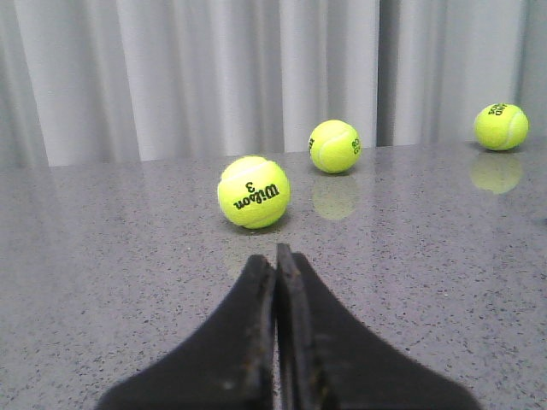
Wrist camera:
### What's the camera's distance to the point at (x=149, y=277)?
0.321 metres

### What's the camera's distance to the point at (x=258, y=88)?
0.638 metres

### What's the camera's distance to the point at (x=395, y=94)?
0.635 metres

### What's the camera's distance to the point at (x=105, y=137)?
0.662 metres

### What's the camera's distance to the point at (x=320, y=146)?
0.495 metres

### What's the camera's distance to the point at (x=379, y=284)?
0.295 metres

